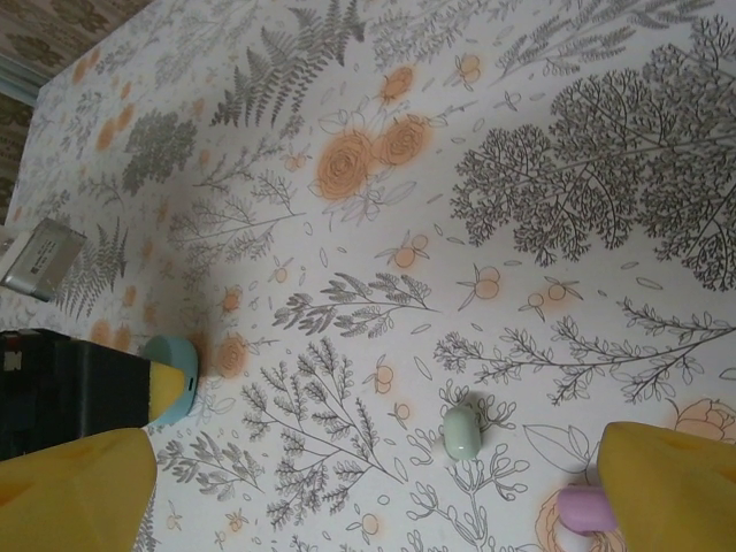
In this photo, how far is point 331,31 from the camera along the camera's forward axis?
1.006 feet

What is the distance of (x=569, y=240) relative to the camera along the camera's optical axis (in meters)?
0.187

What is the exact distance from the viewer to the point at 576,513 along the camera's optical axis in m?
0.158

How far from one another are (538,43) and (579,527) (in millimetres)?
209

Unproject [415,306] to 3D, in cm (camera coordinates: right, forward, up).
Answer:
(2.2, 22.2, -1.5)

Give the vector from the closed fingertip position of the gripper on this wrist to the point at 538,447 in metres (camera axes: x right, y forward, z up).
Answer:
(0.065, 0.083, -0.032)

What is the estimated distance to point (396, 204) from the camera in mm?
243

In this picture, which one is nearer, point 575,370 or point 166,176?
point 575,370

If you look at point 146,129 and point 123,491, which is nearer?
point 123,491

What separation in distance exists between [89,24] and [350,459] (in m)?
0.689

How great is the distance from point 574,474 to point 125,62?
589mm

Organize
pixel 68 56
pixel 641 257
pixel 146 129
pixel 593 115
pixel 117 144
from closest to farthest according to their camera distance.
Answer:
pixel 641 257
pixel 593 115
pixel 146 129
pixel 117 144
pixel 68 56

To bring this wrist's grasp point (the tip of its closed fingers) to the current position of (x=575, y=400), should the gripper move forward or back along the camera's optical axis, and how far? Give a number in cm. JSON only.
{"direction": "forward", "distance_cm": 7.9}

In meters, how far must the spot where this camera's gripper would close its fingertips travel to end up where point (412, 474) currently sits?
0.125

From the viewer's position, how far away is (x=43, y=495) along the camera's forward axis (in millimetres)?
65

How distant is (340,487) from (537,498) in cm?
9.7

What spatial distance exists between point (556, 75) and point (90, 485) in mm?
226

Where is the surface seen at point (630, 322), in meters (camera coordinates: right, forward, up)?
(0.098, 0.168, -0.018)

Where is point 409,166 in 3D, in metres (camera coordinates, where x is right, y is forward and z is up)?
(0.021, 0.243, 0.059)

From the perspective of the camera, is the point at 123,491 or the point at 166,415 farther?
the point at 166,415

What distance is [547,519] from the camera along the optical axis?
169mm

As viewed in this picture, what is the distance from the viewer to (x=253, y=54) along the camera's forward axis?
35.7 centimetres

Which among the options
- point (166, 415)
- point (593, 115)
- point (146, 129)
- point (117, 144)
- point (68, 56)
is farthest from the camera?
point (68, 56)

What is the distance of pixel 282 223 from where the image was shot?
0.292 meters

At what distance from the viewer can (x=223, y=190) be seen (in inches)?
13.35

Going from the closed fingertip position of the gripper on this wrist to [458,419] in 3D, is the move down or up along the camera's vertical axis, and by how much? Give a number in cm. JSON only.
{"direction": "down", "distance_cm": 2.4}

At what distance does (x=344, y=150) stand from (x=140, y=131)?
0.926 feet
